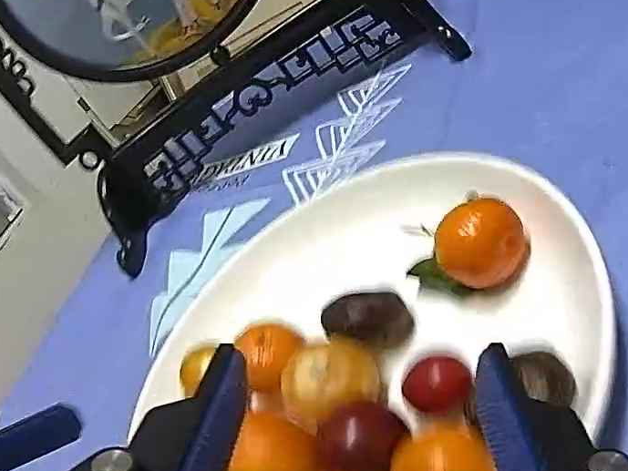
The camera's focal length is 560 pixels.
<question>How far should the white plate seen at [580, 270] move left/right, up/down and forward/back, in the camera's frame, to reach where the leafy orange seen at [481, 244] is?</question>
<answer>left 3.5cm; up 0.9cm; forward 2.6cm</answer>
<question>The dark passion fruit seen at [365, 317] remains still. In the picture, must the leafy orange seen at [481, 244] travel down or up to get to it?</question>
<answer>down</answer>
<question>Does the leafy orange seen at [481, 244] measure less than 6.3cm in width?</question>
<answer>yes</answer>
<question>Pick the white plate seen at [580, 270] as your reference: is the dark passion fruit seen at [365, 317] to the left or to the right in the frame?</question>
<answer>left</answer>
